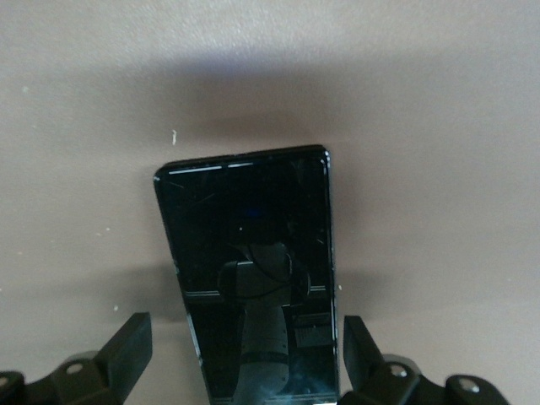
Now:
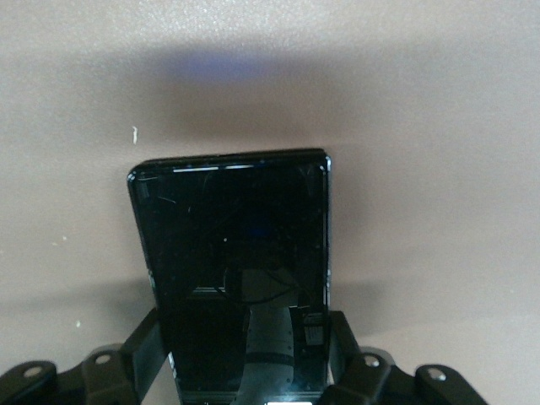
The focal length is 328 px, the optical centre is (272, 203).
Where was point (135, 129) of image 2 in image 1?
[174, 132]
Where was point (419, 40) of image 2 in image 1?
[424, 54]
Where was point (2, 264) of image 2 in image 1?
[52, 252]
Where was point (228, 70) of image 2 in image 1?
[257, 81]
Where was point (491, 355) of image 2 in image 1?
[491, 340]
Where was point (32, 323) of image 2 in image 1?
[75, 306]
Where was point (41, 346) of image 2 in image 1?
[82, 327]
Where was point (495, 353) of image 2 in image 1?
[494, 338]
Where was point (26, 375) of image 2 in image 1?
on the gripper
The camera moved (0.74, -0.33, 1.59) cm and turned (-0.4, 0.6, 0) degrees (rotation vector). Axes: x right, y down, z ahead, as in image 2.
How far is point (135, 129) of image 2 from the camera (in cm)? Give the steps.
Match in image 1: (174, 132)
Lens distortion: small
With the camera's turn undone = (174, 132) rotated by (0.4, -0.6, 0) degrees = (170, 129)
Disparity in x = 170 − 135 = 35 px
Pixels from centre = 170 − 272 = -102 px
Depth = (focal length × move right − pixels from centre × move ahead) / disparity = (328 × 0.74 − (-102) × 1.59) / 35 = (242.72 − (-162.18)) / 35 = 404.9 / 35 = 11.6 cm
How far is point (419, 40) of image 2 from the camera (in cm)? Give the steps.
Match in image 1: (424, 54)
Lens distortion: small
With the camera's turn undone = (424, 54) rotated by (0.4, -0.6, 0) degrees = (420, 52)
Disparity in y = 52 − 40 = 12 px
Pixels from centre = 52 − 203 = -151 px
Depth = (focal length × move down − pixels from centre × move ahead) / disparity = (328 × (-0.33) − (-151) × 1.59) / 12 = (-108.24 − (-240.09)) / 12 = 131.85 / 12 = 11.0 cm
